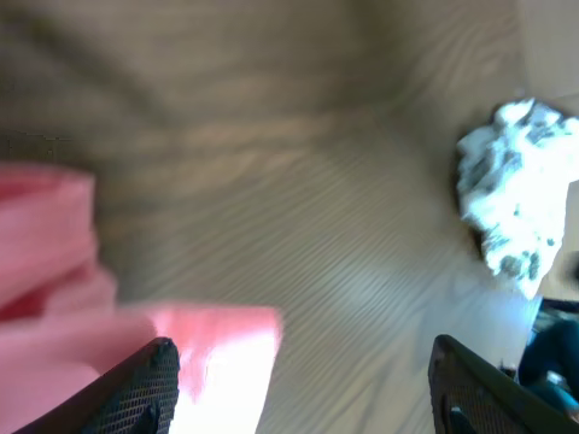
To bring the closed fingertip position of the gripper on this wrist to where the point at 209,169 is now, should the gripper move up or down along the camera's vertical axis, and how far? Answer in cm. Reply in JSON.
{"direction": "up", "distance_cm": 5.7}

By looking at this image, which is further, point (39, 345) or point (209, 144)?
point (209, 144)

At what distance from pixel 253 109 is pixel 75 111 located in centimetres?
9.0

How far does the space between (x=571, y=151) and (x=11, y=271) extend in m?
0.760

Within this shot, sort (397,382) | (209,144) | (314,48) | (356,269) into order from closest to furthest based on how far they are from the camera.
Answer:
(209,144), (314,48), (356,269), (397,382)

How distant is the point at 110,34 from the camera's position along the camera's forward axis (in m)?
0.154

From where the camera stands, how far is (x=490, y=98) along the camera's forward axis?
0.528 metres

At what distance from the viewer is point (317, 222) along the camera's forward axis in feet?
0.814

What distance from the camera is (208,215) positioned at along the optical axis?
18.7 centimetres

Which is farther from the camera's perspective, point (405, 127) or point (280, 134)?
point (405, 127)

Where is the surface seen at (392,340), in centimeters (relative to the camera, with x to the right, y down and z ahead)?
(8.4, 10.0, 31.6)

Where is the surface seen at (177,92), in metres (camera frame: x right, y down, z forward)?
(-0.050, -0.056, 0.175)

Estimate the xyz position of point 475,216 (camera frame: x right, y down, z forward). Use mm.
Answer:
(199, -1, 412)

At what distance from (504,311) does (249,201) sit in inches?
20.15

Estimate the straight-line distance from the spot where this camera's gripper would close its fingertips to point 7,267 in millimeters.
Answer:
90

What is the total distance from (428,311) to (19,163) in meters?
0.342

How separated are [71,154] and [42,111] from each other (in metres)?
0.017

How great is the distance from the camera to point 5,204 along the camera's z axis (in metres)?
0.117

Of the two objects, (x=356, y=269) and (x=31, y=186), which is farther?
(x=356, y=269)

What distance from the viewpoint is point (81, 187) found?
0.445 ft

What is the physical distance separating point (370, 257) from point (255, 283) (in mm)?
116

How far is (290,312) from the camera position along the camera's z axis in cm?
22.8

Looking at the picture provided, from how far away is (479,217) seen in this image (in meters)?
0.410

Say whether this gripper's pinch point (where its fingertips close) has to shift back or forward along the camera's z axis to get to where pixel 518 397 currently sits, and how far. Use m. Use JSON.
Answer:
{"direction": "back", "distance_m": 0.032}

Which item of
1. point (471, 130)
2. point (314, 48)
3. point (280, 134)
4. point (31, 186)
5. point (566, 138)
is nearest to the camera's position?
point (31, 186)

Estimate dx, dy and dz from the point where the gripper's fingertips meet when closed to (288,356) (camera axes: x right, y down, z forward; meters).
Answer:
(-0.001, 0.047, 0.131)

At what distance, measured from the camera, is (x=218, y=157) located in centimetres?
19.2
